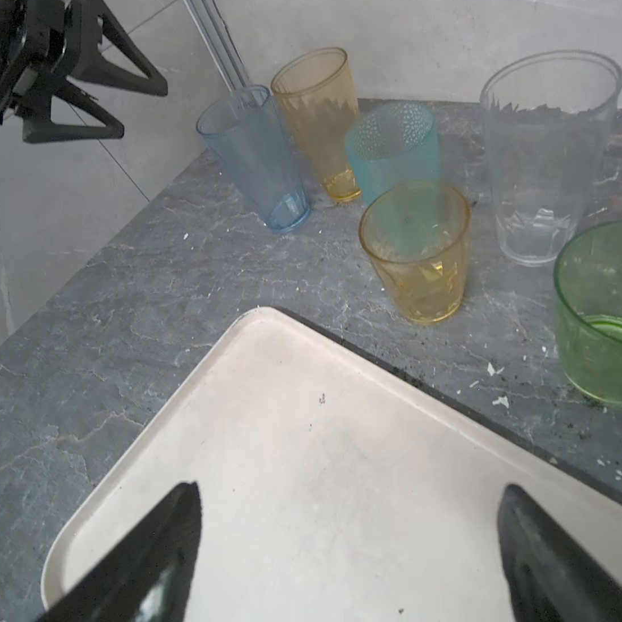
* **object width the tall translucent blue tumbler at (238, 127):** 0.073 m
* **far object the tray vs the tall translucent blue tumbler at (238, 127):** the tall translucent blue tumbler
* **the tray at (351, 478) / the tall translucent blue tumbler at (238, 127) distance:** 0.308 m
